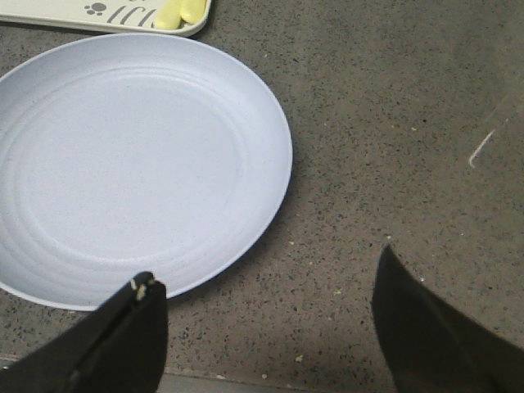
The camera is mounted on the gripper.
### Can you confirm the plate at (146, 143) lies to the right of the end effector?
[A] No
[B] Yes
[A] No

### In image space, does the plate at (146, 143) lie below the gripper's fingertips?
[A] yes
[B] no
[B] no

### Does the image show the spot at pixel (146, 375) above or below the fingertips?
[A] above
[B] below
[B] below

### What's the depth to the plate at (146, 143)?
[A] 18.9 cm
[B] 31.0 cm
[B] 31.0 cm

